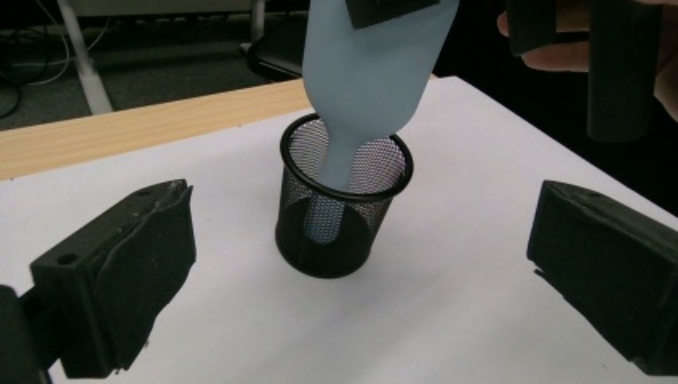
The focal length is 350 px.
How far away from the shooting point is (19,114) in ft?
3.988

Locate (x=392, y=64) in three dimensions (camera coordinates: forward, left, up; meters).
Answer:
(0.174, -0.027, 0.064)

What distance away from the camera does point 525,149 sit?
47.1 centimetres

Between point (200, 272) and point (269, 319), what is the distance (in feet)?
0.207

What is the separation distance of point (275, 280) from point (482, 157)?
305 millimetres

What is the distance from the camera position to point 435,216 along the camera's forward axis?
347 millimetres

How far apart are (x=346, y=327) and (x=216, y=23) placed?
7.160 feet

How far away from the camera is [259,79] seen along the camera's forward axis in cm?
169.3

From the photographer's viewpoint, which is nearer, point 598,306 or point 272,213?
point 598,306

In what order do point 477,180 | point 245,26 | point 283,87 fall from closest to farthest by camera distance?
point 477,180 < point 283,87 < point 245,26

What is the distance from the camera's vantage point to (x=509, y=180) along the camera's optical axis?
1.362ft

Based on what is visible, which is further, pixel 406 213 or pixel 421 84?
pixel 406 213

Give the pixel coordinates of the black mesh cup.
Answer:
(342,210)

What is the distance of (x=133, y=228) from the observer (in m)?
0.069

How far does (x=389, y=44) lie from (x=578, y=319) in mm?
286

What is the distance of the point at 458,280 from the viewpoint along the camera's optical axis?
29.9 centimetres

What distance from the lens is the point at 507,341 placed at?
268 millimetres

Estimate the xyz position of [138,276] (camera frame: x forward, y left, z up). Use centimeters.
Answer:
(6.9, 4.0, -1.7)
